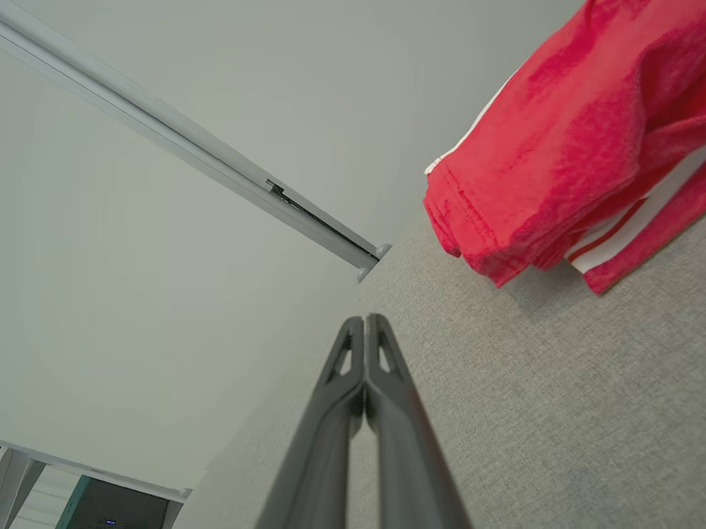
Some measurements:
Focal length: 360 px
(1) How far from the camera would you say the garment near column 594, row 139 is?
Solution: Roughly 162 mm.
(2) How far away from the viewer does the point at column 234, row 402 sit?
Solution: Roughly 911 mm.
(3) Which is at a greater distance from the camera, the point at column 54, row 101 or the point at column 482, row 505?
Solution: The point at column 54, row 101.
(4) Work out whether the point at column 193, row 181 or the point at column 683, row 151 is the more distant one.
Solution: The point at column 193, row 181.
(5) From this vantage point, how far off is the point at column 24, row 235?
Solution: Roughly 708 mm.
